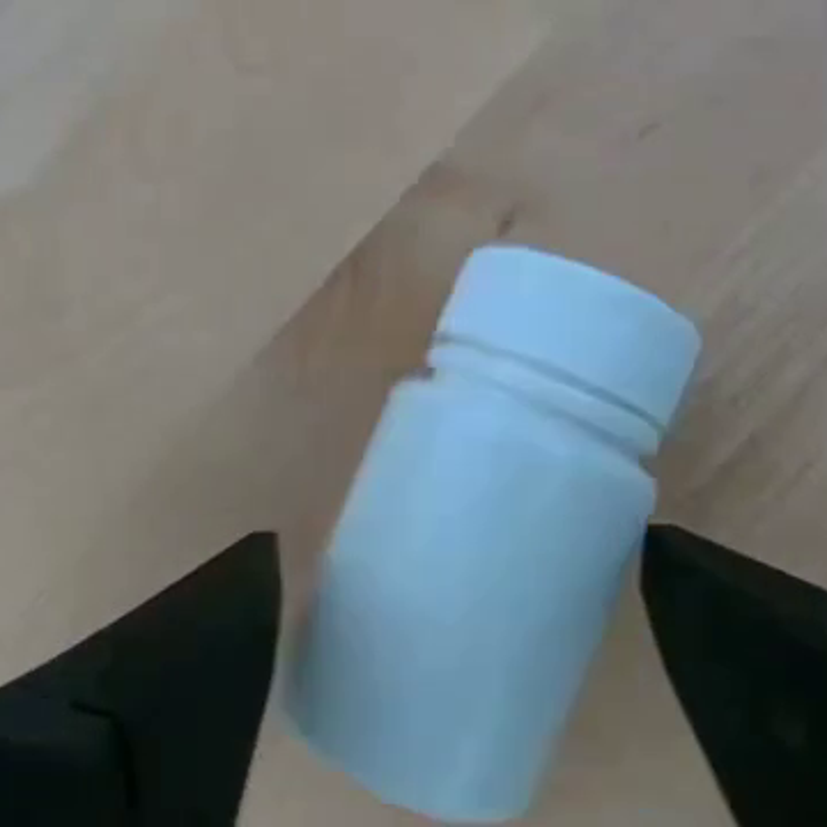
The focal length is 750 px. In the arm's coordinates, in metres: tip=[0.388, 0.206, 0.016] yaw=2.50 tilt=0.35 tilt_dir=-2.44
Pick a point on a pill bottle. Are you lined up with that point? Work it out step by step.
Pill bottle: pixel (501, 540)
Going straight down, the gripper lands at: (456, 551)
Error right in the image ≈ 0.003 m
Error up in the image ≈ 0.005 m
Image right, in the arm's axes = (cos(yaw), sin(yaw)) = (cos(2.50), sin(2.50)) = (-0.801, 0.598)
Image up, in the arm's axes = (-sin(yaw), cos(yaw)) = (-0.598, -0.801)
Move = error right * image right + error up * image up = 0.003 * (-0.801, 0.598) + 0.005 * (-0.598, -0.801) = (-0.005, -0.002) m
New position = tip + move = (0.388, 0.206) + (-0.005, -0.002) = (0.383, 0.204) m
Distance to move = sqrt((-0.005)^2 + (-0.002)^2) = 0.005 m
Lined up (within 0.02 m)? 0.005 < 0.02, so yes
